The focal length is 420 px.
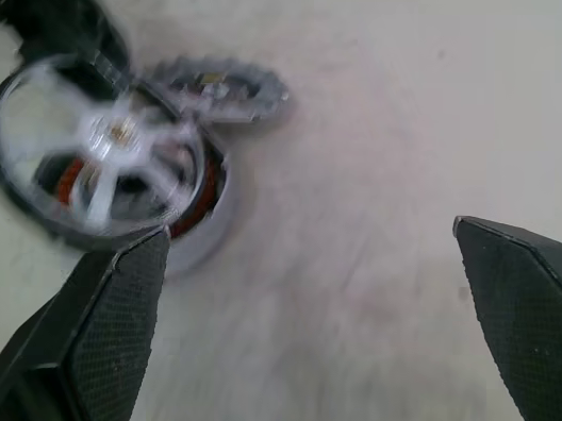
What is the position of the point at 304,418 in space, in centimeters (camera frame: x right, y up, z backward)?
(0.9, -8.0, -16.4)

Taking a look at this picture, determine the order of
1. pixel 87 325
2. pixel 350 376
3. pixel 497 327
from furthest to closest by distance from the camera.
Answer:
pixel 350 376 → pixel 497 327 → pixel 87 325

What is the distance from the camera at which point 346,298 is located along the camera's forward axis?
0.194 meters

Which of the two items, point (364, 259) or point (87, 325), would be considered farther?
point (364, 259)

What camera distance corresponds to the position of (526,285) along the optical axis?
7.5cm

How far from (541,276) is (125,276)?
72 mm

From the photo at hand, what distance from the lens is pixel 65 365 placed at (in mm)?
58

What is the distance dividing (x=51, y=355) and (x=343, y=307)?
0.148 m

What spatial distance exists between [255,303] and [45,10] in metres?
0.158

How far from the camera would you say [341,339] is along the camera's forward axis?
7.18 inches

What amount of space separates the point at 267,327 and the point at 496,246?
0.122 meters

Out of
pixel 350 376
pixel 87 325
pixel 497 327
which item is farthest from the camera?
pixel 350 376

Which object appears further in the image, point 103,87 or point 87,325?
point 103,87

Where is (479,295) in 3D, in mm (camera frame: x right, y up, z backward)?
(43, -18, -92)

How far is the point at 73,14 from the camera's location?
0.179 metres

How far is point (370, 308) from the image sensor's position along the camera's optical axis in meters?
0.190

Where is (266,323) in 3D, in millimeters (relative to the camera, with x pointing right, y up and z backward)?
(-6, -50, -188)

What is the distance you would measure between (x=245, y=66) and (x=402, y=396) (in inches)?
8.07

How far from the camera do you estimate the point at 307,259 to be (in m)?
0.207

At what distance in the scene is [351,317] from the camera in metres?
0.188

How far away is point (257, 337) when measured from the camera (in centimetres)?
18.4

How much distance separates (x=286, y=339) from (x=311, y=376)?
0.061 feet

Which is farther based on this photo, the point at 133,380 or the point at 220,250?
the point at 220,250
